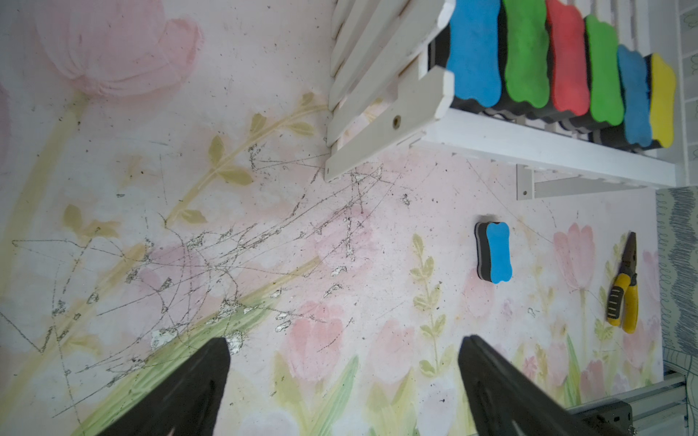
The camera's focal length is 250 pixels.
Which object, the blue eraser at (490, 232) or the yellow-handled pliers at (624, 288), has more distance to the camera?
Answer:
The yellow-handled pliers
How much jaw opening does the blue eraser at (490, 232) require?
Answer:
1.6in
